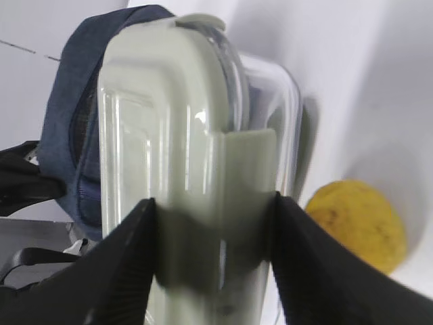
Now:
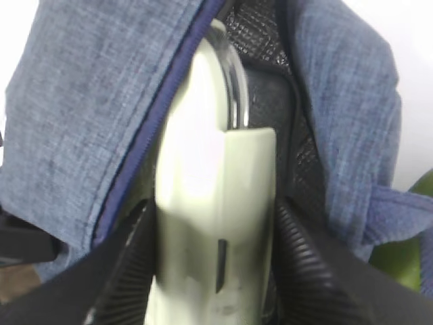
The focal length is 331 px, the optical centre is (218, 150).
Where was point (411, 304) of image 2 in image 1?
on the gripper
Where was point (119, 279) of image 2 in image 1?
on the gripper
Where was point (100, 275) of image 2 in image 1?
on the gripper
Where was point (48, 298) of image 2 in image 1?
on the gripper
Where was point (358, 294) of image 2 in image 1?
on the gripper
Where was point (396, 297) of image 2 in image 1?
on the gripper
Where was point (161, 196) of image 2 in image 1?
moved
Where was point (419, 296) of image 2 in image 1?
on the gripper
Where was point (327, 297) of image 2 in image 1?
on the gripper
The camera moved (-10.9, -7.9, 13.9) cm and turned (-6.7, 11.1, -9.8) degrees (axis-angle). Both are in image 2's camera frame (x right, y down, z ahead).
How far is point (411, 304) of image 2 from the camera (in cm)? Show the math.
In image 1: it moves with the camera, so can't triangulate
Depth ≈ 6.0 cm
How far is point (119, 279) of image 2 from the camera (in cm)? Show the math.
In image 1: it moves with the camera, so can't triangulate
Depth ≈ 7.2 cm
